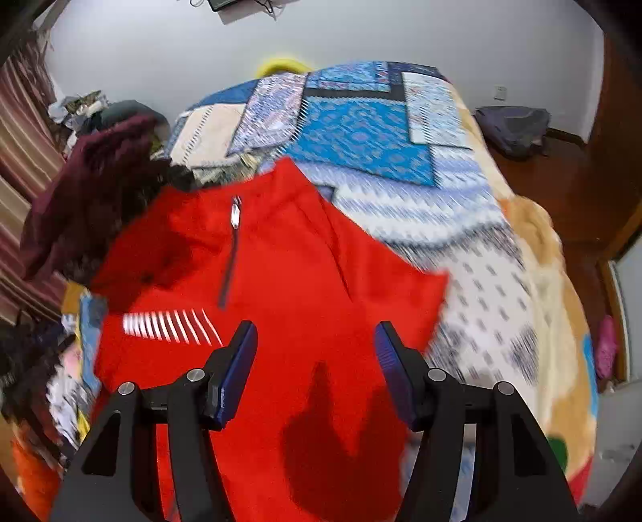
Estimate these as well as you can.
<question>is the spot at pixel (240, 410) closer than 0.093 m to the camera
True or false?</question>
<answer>false</answer>
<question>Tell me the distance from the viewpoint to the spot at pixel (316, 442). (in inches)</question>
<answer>5.6</answer>
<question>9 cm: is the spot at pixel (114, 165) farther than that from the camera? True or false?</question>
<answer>true</answer>
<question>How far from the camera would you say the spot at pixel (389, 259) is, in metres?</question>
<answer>0.246</answer>
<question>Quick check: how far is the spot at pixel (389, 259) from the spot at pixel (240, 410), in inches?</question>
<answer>8.0</answer>
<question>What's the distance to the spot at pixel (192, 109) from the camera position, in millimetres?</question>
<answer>520</answer>
